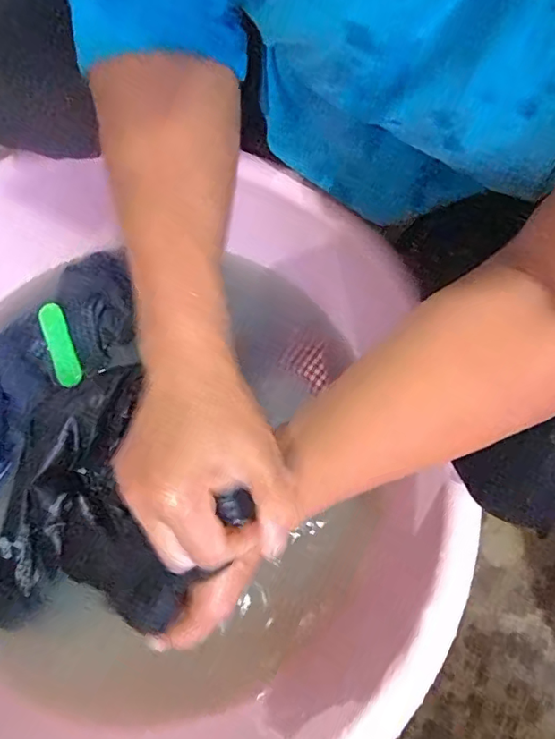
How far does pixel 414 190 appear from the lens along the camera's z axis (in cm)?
38.4

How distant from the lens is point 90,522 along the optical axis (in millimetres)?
482

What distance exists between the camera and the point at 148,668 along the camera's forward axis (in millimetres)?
468

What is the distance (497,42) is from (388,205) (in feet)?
0.768

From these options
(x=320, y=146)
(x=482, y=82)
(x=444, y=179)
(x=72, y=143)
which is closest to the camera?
(x=482, y=82)

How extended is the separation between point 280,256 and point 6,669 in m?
0.462

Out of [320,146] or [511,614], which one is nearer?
[320,146]

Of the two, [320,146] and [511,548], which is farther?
[511,548]

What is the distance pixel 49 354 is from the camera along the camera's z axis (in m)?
0.533

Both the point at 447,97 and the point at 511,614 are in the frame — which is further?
the point at 511,614

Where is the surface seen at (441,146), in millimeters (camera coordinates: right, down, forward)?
(83, -113, 261)

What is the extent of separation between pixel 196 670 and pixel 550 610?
0.383 metres

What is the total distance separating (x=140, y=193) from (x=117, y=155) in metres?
0.028

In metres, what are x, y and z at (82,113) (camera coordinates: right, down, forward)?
(-0.171, -0.225, 0.451)

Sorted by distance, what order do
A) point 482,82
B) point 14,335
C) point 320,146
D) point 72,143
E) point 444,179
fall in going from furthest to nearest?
point 14,335 → point 72,143 → point 320,146 → point 444,179 → point 482,82

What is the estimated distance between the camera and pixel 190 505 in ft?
0.863

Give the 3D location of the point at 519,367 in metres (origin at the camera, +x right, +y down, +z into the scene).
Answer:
(0.119, -0.001, 0.251)

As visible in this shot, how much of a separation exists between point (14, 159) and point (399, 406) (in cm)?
42.9

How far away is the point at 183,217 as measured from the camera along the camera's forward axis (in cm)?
29.2

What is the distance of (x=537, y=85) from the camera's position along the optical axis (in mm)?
189

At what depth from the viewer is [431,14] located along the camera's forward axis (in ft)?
0.646

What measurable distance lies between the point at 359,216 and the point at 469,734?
1.772 feet

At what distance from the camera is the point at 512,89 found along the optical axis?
0.653ft
